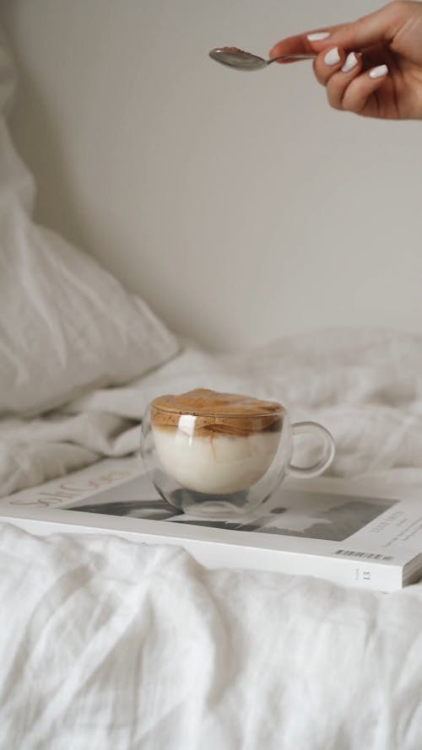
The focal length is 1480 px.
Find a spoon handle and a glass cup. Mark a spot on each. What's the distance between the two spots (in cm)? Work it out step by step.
Spoon handle: pixel (292, 57), depth ≈ 107.6 cm
Glass cup: pixel (224, 458), depth ≈ 91.8 cm
Gap in the image plane ≈ 28.8 cm
Depth gap = 107.6 − 91.8 = 15.8 cm
Total distance = √(gap in the image plane² + depth gap²) = √(28.8² + 15.8²) = 32.8 cm
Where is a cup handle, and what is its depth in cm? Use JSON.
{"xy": [325, 450], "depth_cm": 98.6}
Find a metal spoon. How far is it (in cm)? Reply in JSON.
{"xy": [248, 58], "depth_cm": 106.7}
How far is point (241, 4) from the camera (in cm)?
136.2
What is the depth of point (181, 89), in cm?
140.0
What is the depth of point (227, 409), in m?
0.92
